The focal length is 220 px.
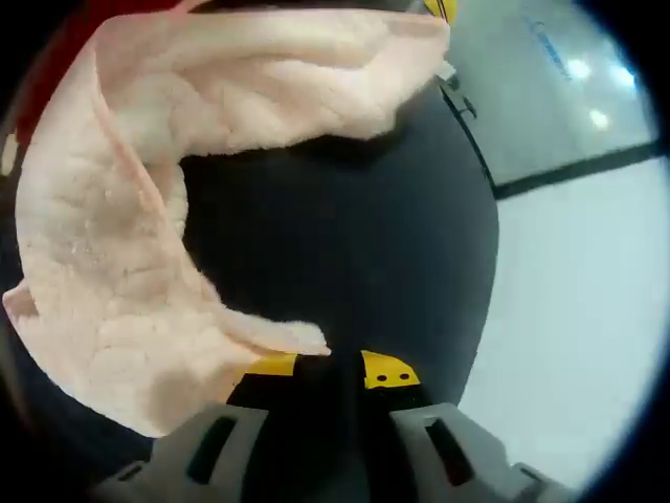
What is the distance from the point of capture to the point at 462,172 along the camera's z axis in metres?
0.441

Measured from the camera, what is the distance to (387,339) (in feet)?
0.659

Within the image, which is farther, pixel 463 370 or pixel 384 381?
pixel 463 370

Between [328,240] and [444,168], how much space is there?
32.2 centimetres

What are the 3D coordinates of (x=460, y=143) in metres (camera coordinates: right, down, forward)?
(0.358, -0.307, 0.500)

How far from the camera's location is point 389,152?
255 mm

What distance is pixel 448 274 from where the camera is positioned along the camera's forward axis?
29.9 cm

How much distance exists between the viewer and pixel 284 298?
0.147 meters

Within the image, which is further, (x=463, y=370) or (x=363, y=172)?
(x=463, y=370)

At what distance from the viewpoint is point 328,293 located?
16.9cm

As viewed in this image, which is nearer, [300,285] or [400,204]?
[300,285]

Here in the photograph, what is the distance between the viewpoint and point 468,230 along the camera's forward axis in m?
0.387

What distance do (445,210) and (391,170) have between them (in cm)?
14.2

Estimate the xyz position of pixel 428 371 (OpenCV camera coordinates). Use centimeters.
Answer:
(12.4, 15.8, 24.0)

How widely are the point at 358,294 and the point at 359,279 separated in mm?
14

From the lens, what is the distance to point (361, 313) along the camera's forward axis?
18.6 cm

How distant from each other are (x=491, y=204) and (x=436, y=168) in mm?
451

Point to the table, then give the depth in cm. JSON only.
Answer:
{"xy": [367, 242], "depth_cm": 20.4}

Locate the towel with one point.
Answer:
[116, 284]
